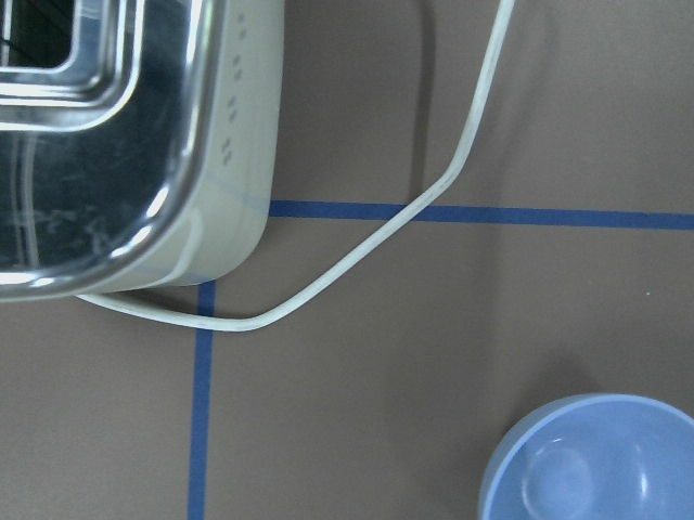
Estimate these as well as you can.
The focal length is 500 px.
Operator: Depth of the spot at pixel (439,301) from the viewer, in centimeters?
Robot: 30.4 centimeters
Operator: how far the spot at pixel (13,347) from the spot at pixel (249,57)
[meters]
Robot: 0.221 meters
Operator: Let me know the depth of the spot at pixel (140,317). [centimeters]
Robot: 29.4 centimeters
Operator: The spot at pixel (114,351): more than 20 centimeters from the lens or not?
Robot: Yes
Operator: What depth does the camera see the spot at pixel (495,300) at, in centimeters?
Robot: 30.6 centimeters
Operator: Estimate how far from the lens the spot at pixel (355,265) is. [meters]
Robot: 0.301 meters
